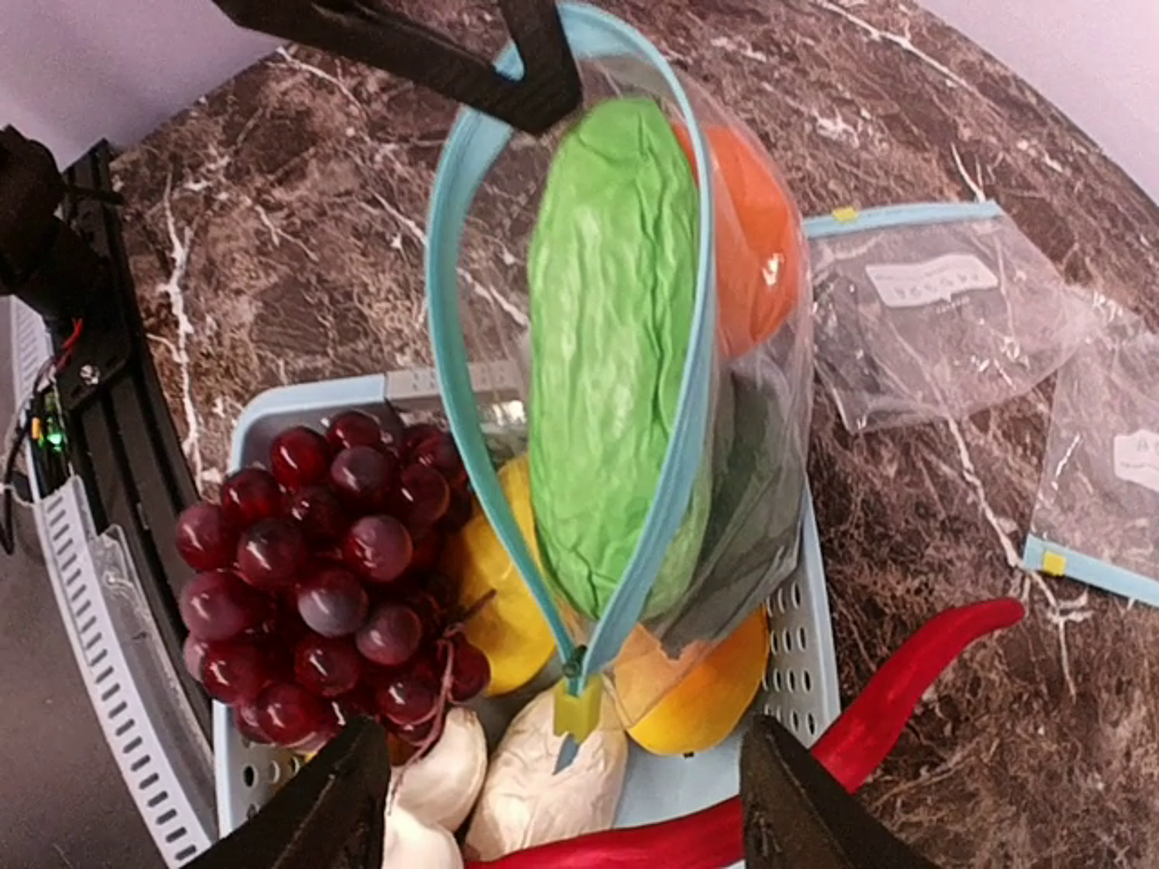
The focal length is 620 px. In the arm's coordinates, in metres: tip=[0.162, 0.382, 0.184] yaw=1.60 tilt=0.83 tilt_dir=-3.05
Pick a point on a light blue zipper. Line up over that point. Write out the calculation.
Light blue zipper: at (919, 212)
Spot straight below the gripper: (591, 702)
Error right in the image ≈ 0.210 m
Error up in the image ≈ 0.263 m
Image right, in the arm's axes = (cos(yaw), sin(yaw)) = (cos(1.60), sin(1.60)) = (-0.029, 1.000)
Image up, in the arm's axes = (-sin(yaw), cos(yaw)) = (-1.000, -0.029)
Move = error right × image right + error up × image up = 0.210 × (-0.029, 1.000) + 0.263 × (-1.000, -0.029) = (-0.269, 0.202) m
Target = tip + move = (0.162, 0.382) + (-0.269, 0.202) = (-0.107, 0.584) m
Distance to move = √((-0.269)² + 0.202²) = 0.336 m
Lined up before the move (within 0.02 m)? 0.336 ≥ 0.02, so no
